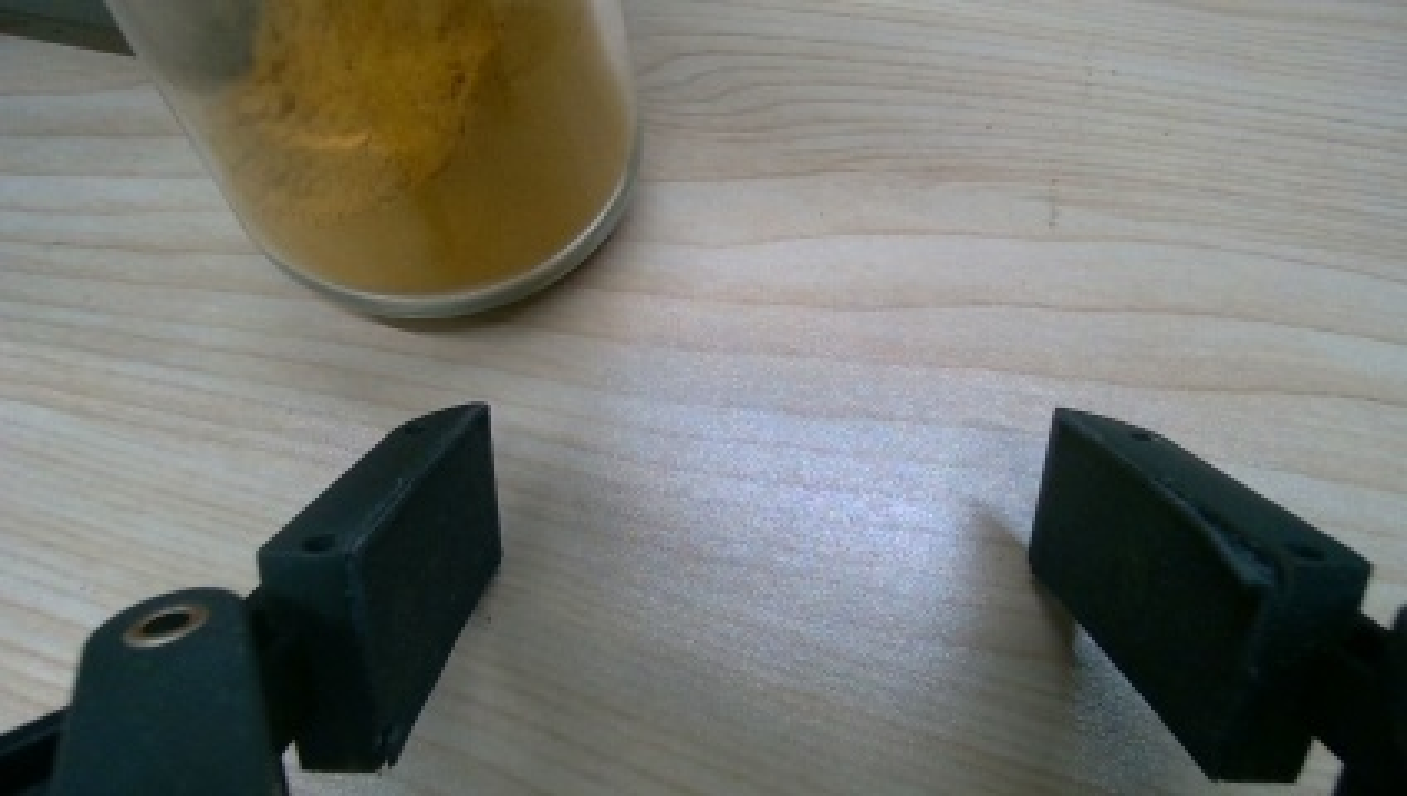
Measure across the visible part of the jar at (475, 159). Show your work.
Real size ~ 8.1 cm
Endpoints: (207, 159), (635, 159)
Size in pixels = 635 - 207 = 428 px
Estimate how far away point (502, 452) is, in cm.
14.7
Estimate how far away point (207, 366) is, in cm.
15.9
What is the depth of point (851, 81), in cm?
18.4
